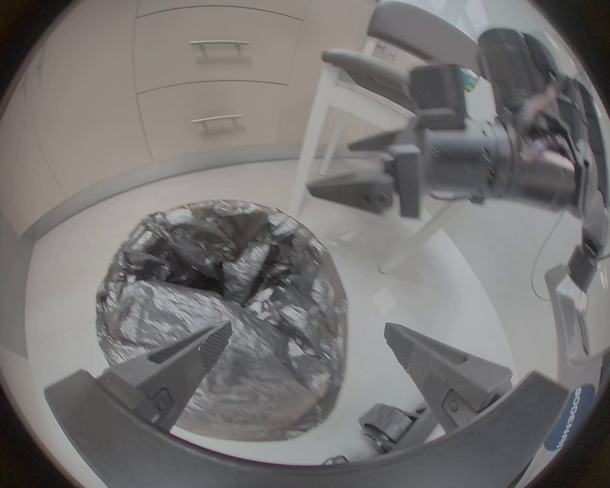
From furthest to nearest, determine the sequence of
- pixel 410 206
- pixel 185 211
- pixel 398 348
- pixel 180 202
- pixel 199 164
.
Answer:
pixel 199 164, pixel 180 202, pixel 185 211, pixel 410 206, pixel 398 348

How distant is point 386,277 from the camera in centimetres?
50.0

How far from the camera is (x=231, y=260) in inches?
7.58

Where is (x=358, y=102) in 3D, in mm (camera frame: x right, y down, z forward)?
(90, -237, 214)

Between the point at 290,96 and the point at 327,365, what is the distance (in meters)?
0.70

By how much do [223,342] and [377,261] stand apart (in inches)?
21.06

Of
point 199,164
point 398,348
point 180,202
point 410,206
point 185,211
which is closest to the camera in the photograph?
point 398,348

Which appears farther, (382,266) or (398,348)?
(382,266)

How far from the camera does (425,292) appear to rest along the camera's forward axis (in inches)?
20.06

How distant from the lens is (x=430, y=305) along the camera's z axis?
0.48m

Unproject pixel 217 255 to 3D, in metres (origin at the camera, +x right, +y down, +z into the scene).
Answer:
(-0.104, 0.014, 0.181)

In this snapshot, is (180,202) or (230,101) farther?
(180,202)

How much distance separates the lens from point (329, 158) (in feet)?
2.23

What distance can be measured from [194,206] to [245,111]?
473mm

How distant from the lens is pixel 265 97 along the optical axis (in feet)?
1.36

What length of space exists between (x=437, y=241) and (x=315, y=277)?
2.867 ft

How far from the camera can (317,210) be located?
593 mm

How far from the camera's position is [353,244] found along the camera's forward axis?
54.2cm

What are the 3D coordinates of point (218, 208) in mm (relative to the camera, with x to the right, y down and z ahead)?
(-98, -40, 171)

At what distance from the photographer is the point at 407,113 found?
193 millimetres

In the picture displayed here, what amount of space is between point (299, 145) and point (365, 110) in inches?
21.84

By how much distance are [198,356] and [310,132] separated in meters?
0.36

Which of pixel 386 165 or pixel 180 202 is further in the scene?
pixel 180 202
